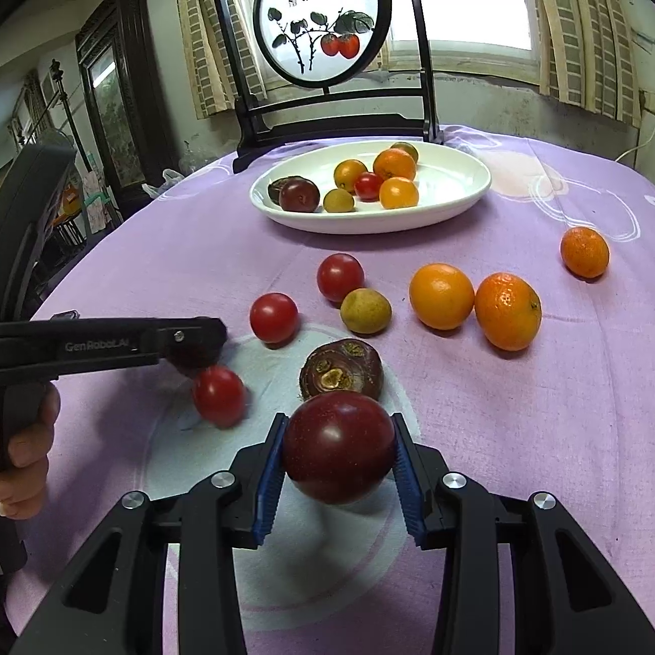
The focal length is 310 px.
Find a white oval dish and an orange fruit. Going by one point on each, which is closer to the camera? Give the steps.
White oval dish: pixel (451, 180), depth ≈ 29.8 cm
Orange fruit: pixel (443, 294), depth ≈ 15.9 cm
Compare the depths: 15.9 < 29.8
Closer to the camera: orange fruit
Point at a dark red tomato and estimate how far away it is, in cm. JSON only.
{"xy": [339, 444], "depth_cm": 9.0}
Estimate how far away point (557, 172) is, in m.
0.297
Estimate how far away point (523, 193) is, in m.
0.276
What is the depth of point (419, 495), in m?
0.072
